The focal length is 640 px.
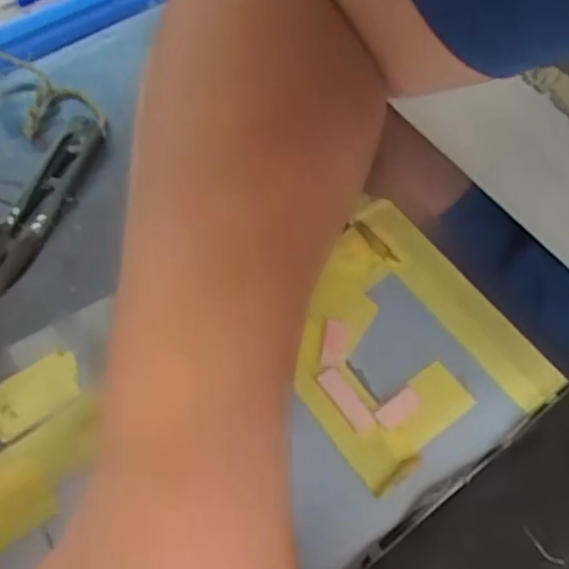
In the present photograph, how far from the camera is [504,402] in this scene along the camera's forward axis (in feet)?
0.879

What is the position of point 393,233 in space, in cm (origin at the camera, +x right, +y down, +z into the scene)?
(5.2, -2.5, 30.4)

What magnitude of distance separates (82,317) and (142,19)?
194 millimetres

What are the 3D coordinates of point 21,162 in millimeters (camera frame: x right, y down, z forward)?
(-135, -63, 333)

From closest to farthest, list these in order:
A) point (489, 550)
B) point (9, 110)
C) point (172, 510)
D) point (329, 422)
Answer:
1. point (172, 510)
2. point (489, 550)
3. point (329, 422)
4. point (9, 110)

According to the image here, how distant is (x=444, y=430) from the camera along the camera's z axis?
0.864ft

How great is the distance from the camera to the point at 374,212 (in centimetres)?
31.3

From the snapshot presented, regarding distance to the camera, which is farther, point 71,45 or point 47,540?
point 71,45

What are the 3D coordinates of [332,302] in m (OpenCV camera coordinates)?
(0.022, 0.008, 0.292)

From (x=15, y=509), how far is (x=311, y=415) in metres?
0.121

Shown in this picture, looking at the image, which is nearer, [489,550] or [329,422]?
[489,550]

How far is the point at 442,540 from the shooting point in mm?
240

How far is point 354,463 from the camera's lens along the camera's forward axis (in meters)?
0.259

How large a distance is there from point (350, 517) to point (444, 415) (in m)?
0.056

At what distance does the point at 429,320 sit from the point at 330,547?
0.345 ft

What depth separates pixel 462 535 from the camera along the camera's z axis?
24.0 centimetres

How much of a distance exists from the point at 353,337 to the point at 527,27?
154 millimetres

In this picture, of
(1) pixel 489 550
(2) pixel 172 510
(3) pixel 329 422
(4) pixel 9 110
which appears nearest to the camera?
(2) pixel 172 510

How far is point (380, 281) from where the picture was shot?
0.971 feet

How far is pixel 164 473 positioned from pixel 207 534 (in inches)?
0.76

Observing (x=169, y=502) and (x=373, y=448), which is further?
(x=373, y=448)

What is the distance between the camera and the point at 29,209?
31.6cm

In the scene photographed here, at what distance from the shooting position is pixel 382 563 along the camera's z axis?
23.5 centimetres
